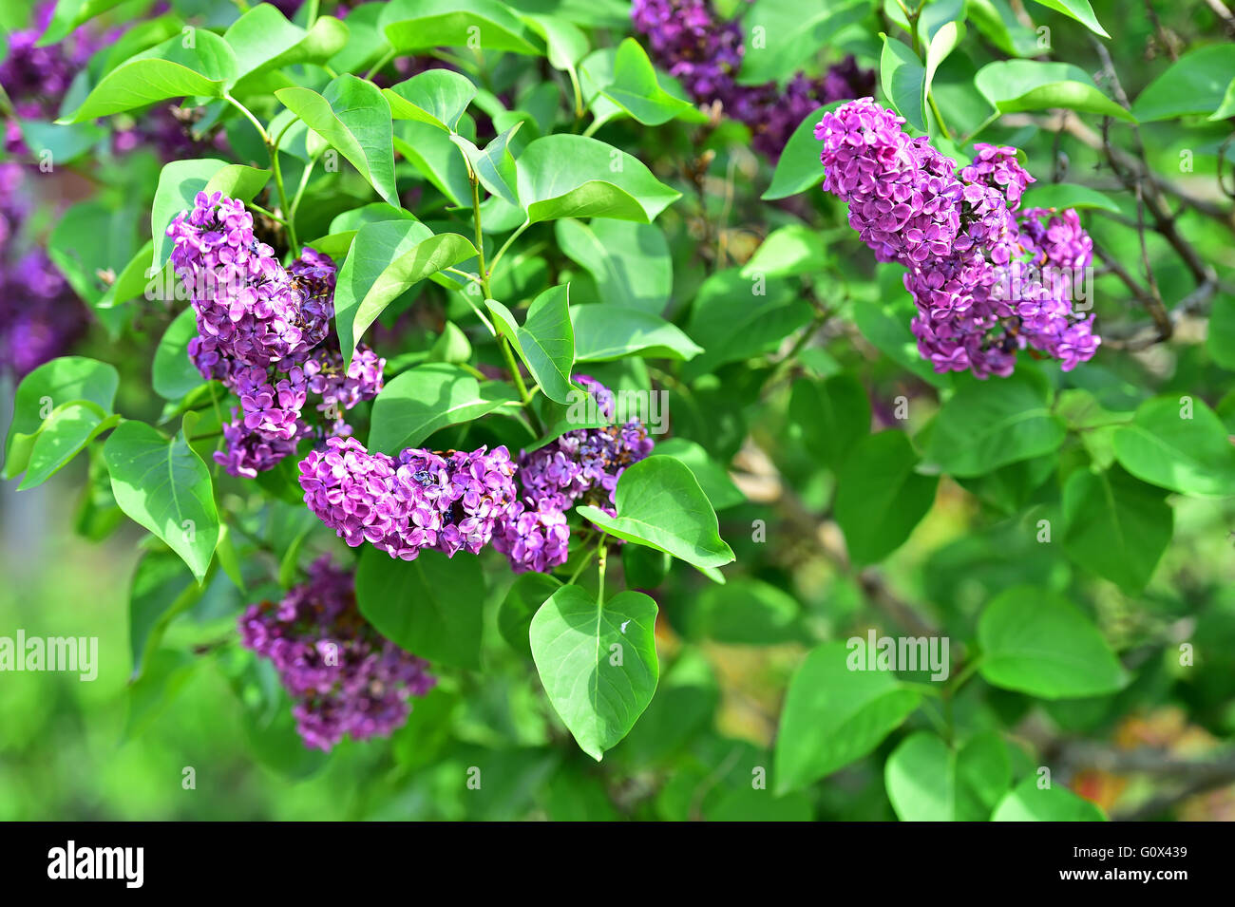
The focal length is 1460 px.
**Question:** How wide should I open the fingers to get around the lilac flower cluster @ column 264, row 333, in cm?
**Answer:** I'd estimate 6.5 cm.

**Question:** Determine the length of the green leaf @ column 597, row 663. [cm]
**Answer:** Probably 7.4 cm.

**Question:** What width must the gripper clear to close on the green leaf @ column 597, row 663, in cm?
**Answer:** The green leaf @ column 597, row 663: about 5.2 cm.

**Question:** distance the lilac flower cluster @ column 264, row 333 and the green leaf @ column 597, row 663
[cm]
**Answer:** Around 20.0 cm.

